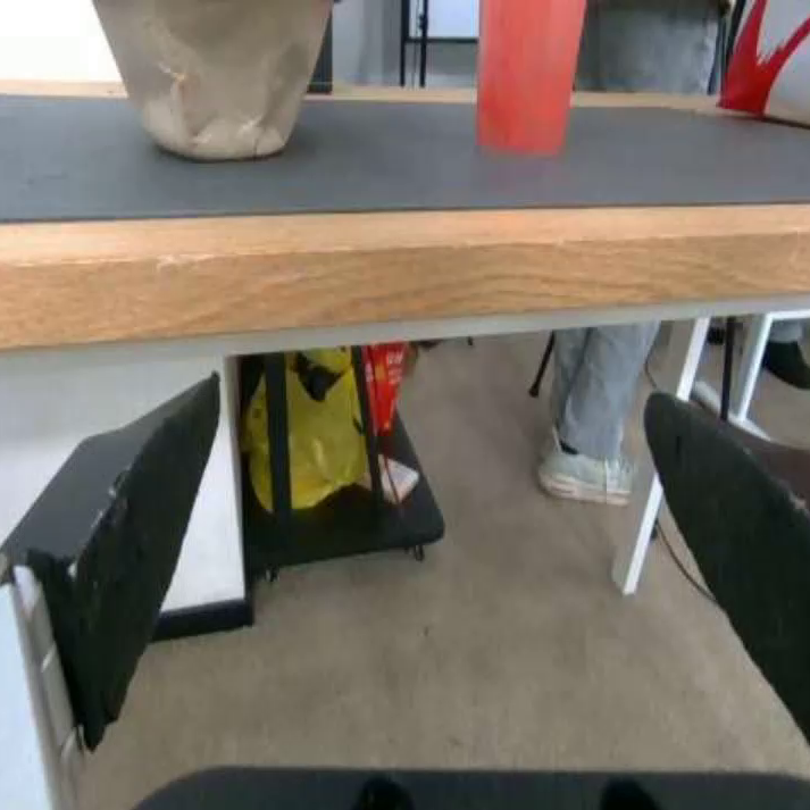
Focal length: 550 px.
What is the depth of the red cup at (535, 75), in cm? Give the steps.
True span ≈ 5.7 cm
Edges: (478, 72), (574, 78)
Apparent span = √((574 − 478)² + (78 − 72)²) = 96 px
Distance from the camera = focal length × true span / apparent span = 550 × 5.7 / 96 = 32.7 cm
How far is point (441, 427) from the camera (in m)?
1.59
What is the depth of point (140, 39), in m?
0.24
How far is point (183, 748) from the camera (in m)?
0.88
